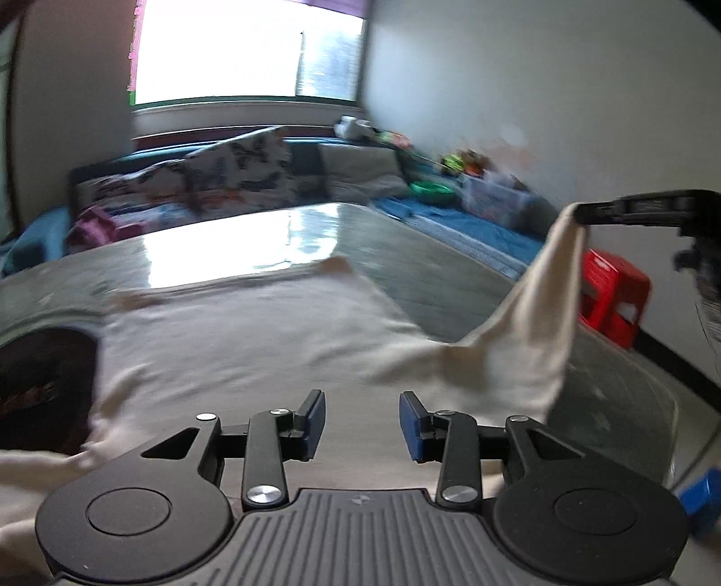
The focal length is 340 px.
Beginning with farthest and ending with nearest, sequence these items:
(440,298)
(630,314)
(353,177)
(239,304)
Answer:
1. (353,177)
2. (630,314)
3. (440,298)
4. (239,304)

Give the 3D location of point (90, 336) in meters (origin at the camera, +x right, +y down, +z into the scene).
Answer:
(-0.266, 0.020, 0.249)

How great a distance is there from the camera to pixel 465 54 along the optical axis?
176.2 cm

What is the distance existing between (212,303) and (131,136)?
178.5 centimetres

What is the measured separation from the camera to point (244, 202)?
1659 mm

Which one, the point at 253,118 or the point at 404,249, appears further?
the point at 253,118

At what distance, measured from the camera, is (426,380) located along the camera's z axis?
0.817 feet

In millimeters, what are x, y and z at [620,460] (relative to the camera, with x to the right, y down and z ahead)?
(209, 116, 189)

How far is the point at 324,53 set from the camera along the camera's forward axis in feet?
7.50

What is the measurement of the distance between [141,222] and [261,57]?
1.88 meters

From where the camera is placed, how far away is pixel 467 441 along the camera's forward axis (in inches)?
3.36

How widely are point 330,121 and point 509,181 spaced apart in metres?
1.72

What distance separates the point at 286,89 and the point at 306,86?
19.2 centimetres

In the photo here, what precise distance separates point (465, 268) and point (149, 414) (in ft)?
1.39

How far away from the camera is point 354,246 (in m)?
0.48

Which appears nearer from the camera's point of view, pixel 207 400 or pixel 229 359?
pixel 207 400

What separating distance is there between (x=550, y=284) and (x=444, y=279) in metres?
0.19

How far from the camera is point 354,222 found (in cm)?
58.2

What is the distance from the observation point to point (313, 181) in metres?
2.02

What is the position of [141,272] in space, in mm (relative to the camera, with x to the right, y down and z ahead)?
(-278, -55, 356)

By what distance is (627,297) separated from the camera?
3.678 ft

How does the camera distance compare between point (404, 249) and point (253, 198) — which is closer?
point (404, 249)

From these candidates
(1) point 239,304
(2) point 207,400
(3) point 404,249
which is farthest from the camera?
(3) point 404,249
